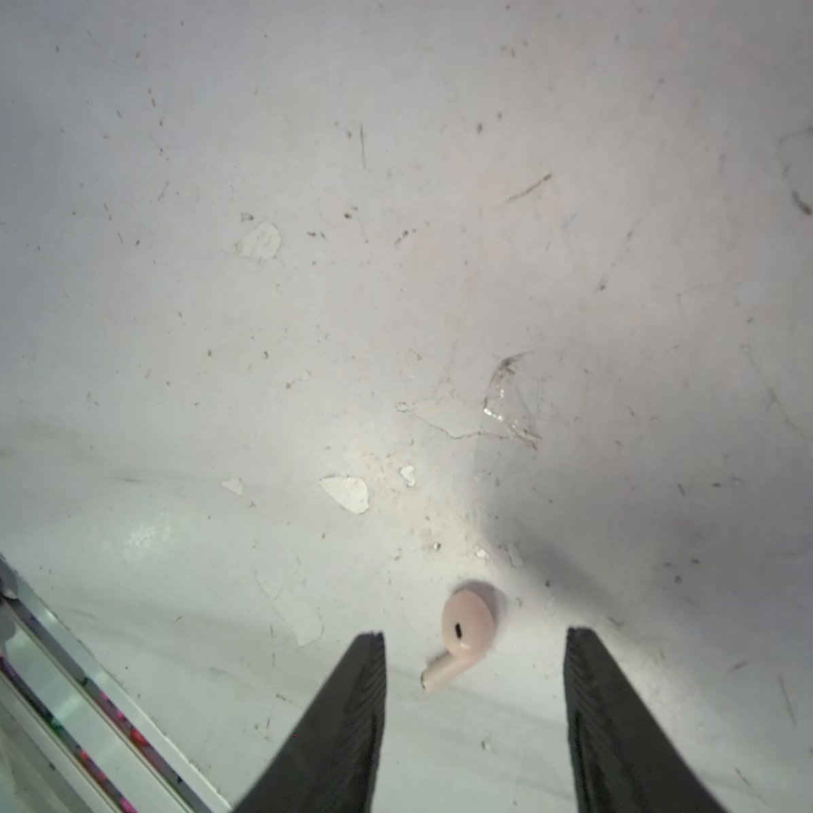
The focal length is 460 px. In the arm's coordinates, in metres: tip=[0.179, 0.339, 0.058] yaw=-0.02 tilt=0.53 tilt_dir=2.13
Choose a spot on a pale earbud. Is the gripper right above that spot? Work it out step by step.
Pale earbud: pixel (466, 614)
Going straight down, the gripper lands at: (515, 577)
Offset right in the image ~ -0.014 m
Offset up in the image ~ -0.010 m
Image right, in the arm's axes = (cos(yaw), sin(yaw)) = (cos(-0.02), sin(-0.02)) = (1.000, -0.020)
Image up, in the arm's axes = (-sin(yaw), cos(yaw)) = (0.020, 1.000)
Move = offset right * image right + offset up * image up = -0.014 * (1.000, -0.020) + (-0.010) * (0.020, 1.000) = (-0.014, -0.010) m
New position = tip + move = (0.179, 0.339) + (-0.014, -0.010) = (0.165, 0.329) m
Length of the move = sqrt((-0.014)**2 + (-0.010)**2) = 0.017 m
Lined up (within 0.02 m)? 0.017 < 0.02, so yes
